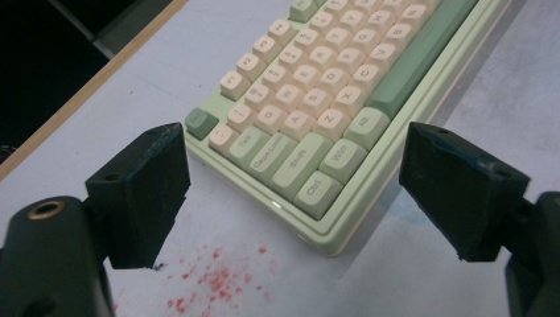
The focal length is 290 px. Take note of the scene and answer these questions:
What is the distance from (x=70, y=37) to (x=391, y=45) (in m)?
1.64

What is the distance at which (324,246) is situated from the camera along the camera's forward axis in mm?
143

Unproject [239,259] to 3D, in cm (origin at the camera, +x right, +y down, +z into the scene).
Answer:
(-2.4, 6.2, 17.4)

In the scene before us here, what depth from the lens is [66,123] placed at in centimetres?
35.6

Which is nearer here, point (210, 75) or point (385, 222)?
point (385, 222)

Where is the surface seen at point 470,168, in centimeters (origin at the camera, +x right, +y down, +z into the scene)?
(4.9, 0.3, 7.3)

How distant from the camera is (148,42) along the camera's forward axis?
389mm

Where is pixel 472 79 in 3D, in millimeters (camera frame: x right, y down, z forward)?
(121, -49, 177)

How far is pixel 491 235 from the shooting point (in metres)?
0.07

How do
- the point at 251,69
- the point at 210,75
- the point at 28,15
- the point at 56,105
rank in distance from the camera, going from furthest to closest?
the point at 56,105 > the point at 28,15 > the point at 210,75 > the point at 251,69

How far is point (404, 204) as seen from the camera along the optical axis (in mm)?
155

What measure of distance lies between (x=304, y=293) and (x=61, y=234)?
0.401 feet

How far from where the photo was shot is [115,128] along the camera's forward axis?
1.006 feet

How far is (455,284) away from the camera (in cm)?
12.9

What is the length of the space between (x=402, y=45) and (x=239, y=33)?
0.625ft

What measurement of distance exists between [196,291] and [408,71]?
0.596 ft

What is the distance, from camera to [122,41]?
4.775ft

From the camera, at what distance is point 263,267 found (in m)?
0.17

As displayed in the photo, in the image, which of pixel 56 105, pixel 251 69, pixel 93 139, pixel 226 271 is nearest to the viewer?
pixel 226 271

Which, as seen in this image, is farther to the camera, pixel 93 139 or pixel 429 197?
pixel 93 139

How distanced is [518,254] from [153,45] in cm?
41.9

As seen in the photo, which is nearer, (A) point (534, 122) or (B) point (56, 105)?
(A) point (534, 122)

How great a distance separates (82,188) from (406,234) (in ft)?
0.93
